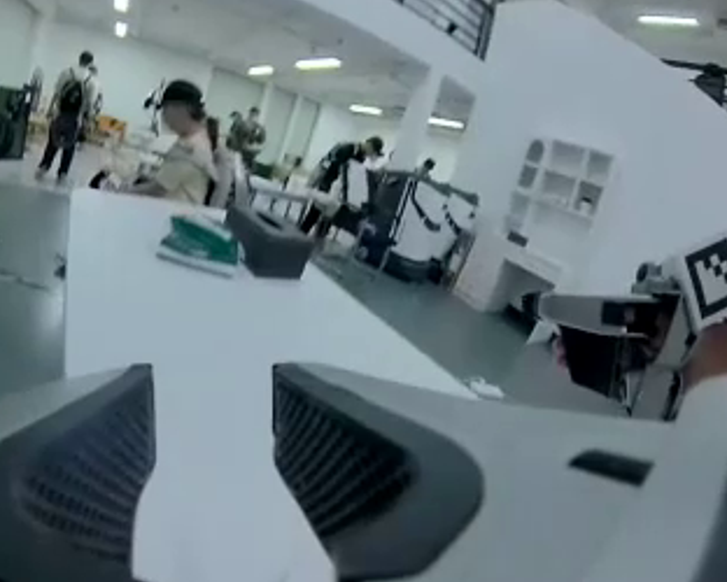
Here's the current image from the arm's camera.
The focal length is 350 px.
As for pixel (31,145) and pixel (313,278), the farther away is pixel (31,145).
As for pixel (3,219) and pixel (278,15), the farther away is pixel (278,15).
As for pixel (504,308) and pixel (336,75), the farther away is pixel (336,75).
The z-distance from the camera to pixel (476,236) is 3.82m.
